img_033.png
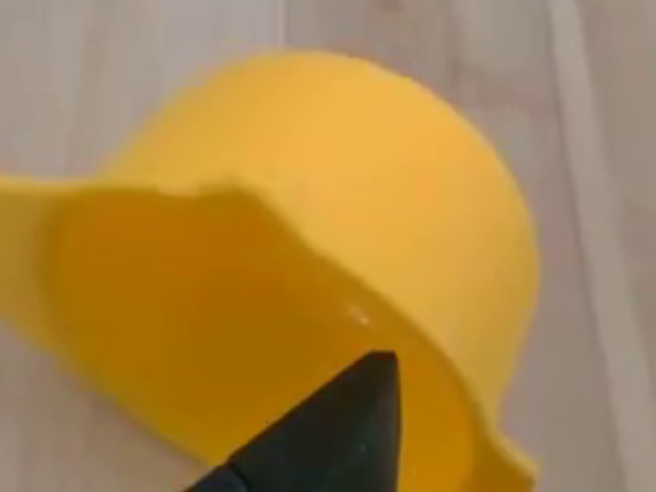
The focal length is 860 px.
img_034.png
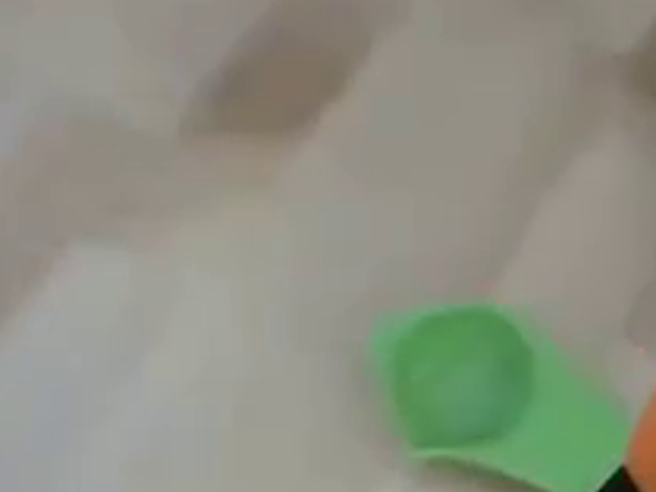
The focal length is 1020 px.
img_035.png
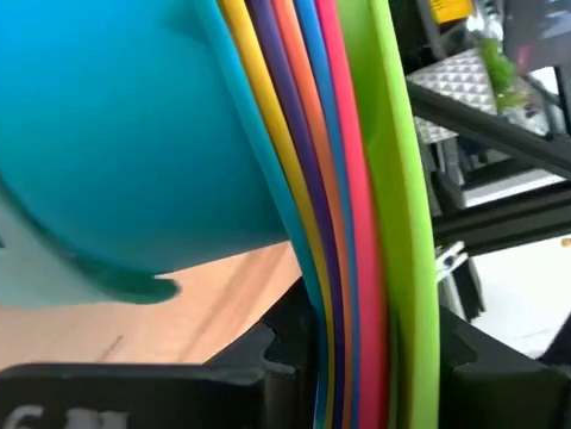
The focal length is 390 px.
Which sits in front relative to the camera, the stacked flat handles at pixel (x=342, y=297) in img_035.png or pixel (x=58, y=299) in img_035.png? The stacked flat handles at pixel (x=342, y=297) in img_035.png.
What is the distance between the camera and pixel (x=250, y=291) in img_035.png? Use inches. Around 9.4 inches.
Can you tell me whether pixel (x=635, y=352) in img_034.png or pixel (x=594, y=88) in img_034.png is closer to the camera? Pixel (x=635, y=352) in img_034.png.
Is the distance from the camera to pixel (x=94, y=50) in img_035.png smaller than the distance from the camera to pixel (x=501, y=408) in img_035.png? No.
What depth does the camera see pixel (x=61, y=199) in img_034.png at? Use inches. Around 15.9 inches.
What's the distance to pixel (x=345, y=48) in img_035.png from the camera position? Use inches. Around 2.8 inches.
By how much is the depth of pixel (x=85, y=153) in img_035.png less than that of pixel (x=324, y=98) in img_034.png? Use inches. 13.1 inches.
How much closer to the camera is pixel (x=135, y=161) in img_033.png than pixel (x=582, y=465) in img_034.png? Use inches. 6.9 inches.
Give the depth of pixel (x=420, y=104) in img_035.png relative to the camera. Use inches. Around 11.6 inches.
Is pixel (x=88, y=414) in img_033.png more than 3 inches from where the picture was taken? Yes.
